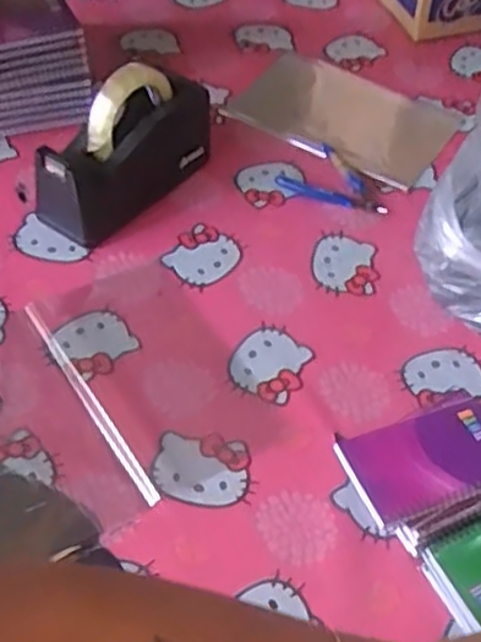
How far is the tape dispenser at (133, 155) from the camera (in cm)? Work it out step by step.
Edges: (195, 81), (50, 228)
True span ≈ 20.9 cm
Apparent span = √((195 - 50)² + (228 - 81)²) = 206 px
Focal length ≈ 800 px
Distance = focal length · true span / apparent span = 800 · 20.9 / 206 = 81.2 cm
